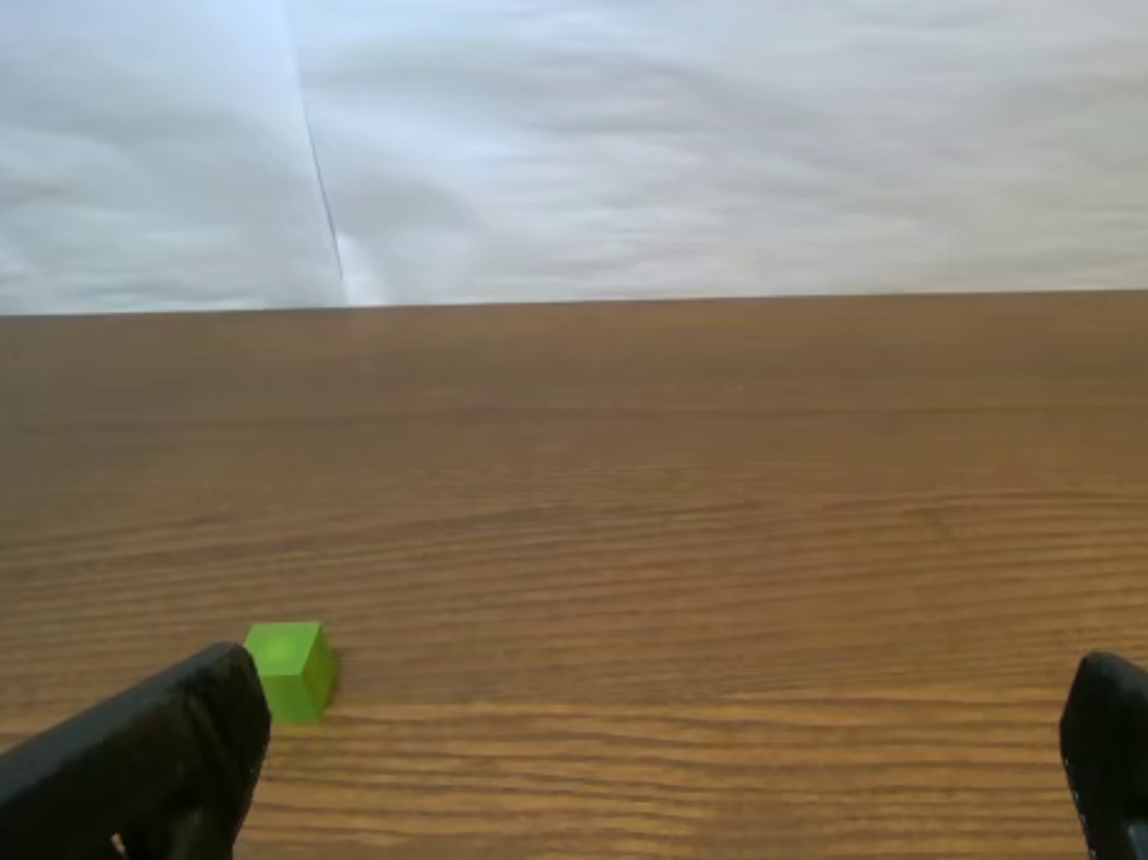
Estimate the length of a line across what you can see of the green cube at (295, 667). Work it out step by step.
Physical span: about 3.9 cm
Endpoints: (279, 624), (315, 720)
Apparent span = sqrt((315 - 279)^2 + (720 - 624)^2) = 103 px
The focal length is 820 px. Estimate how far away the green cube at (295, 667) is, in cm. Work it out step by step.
Distance from the camera = focal length * physical span / apparent span = 820 * 3.9 / 103 = 31.0 cm
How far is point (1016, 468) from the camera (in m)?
0.44
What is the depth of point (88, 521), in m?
0.41
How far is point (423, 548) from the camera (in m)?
0.39
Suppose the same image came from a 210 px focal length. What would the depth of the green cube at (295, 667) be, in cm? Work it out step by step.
Distance from the camera = focal length * physical span / apparent span = 210 * 3.9 / 103 = 8.0 cm
